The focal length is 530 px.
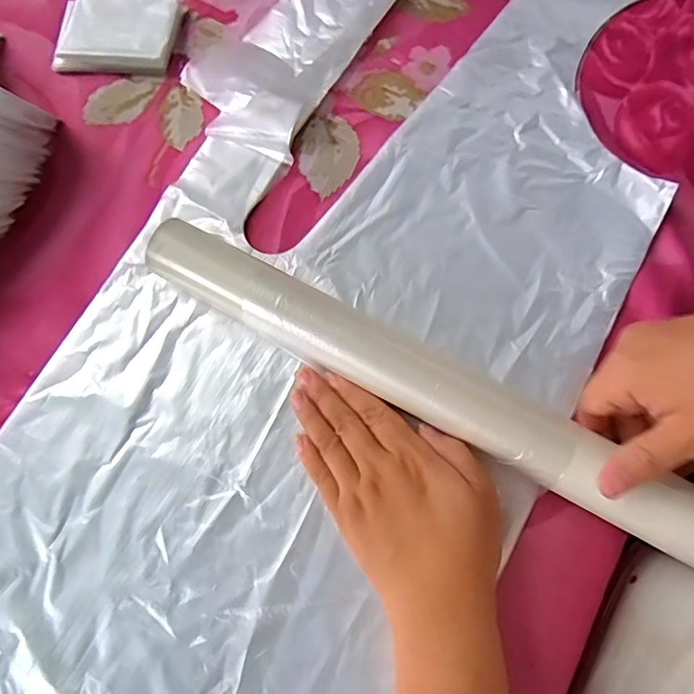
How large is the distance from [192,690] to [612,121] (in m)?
0.446

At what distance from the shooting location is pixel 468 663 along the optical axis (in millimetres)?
241

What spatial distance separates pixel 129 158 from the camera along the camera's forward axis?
386 millimetres

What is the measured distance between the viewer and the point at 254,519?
0.313 metres

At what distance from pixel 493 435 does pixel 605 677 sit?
15.2 centimetres

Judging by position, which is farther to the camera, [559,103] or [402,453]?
[559,103]

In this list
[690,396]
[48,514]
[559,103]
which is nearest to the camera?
[690,396]

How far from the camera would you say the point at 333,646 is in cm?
29.4

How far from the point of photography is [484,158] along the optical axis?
0.365 metres

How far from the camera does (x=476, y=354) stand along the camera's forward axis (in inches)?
13.03

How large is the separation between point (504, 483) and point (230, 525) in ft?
0.534

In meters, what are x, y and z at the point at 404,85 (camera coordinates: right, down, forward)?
(0.042, -0.192, 0.387)

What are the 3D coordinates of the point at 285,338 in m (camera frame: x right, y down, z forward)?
(-0.037, -0.005, 0.316)

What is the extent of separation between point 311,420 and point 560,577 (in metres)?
0.169

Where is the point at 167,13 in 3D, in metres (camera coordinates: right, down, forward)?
(-0.135, -0.251, 0.400)

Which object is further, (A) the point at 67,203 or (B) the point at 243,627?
(A) the point at 67,203

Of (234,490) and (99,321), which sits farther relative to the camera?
(99,321)

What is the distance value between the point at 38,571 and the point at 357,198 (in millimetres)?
302

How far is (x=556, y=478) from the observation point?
28.1 centimetres

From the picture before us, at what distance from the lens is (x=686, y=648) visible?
272 millimetres

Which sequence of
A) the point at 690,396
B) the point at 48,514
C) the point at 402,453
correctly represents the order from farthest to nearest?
the point at 48,514, the point at 402,453, the point at 690,396

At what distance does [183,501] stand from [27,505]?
0.094m

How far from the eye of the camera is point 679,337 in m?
0.252
